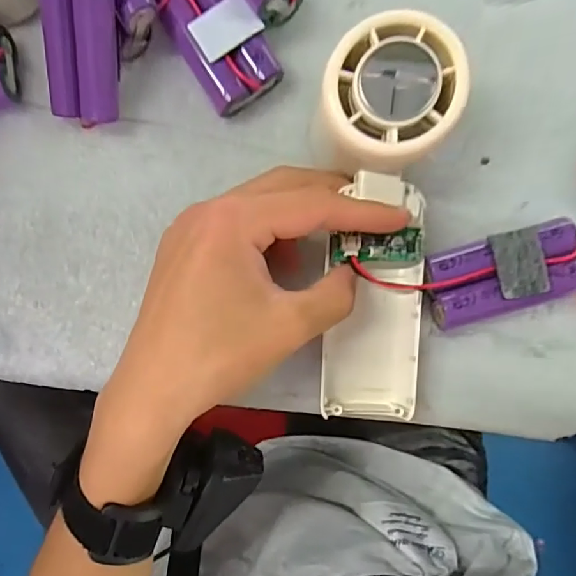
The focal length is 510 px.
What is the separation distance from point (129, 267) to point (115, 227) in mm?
21

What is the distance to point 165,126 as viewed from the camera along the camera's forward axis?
0.264 metres

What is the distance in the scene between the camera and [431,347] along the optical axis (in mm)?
263

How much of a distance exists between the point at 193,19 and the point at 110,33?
39 mm

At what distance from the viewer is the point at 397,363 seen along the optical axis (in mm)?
254

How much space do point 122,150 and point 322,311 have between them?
13.4 cm

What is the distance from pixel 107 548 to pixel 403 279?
18.2cm

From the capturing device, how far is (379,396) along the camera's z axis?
25.3 cm

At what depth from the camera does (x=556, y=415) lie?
26.2 cm

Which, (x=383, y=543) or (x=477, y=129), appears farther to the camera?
(x=383, y=543)

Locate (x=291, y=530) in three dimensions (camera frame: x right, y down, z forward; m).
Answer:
(0.001, 0.171, 0.347)

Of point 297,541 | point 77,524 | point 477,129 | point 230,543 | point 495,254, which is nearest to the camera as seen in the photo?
point 77,524

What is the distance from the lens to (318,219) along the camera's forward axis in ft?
0.685

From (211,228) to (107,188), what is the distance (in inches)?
3.62

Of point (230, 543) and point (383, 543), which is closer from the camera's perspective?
point (383, 543)

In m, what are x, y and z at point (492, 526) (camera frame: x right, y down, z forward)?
(0.157, 0.190, 0.414)

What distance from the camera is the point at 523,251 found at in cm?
25.0

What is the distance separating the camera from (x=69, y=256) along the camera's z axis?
0.832 ft

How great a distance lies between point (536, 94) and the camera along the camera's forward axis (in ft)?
0.923

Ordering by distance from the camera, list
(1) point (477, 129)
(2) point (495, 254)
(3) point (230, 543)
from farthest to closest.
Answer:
(3) point (230, 543)
(1) point (477, 129)
(2) point (495, 254)

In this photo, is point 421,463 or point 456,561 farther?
point 421,463

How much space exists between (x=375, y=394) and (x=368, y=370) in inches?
0.49

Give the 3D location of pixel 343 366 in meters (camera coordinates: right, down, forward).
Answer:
(0.025, 0.040, 0.255)
